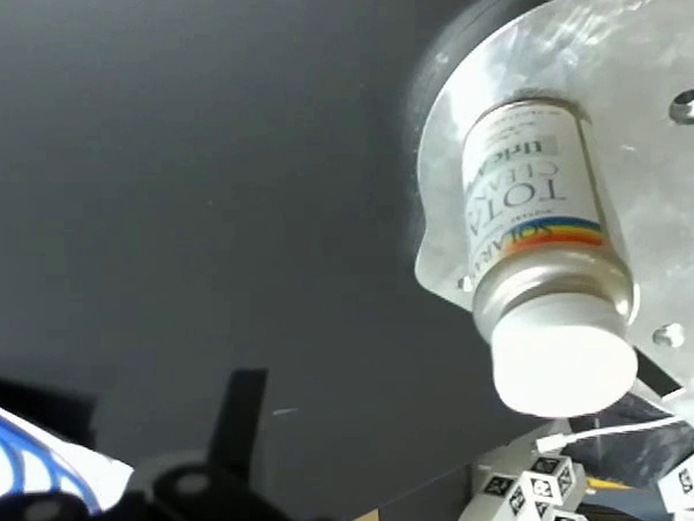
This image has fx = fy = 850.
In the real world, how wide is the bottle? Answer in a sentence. From the image, the width of the bottle is estimated at 4.2 cm.
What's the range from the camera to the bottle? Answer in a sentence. The estimated depth of the bottle from the camera is 24.5 cm.
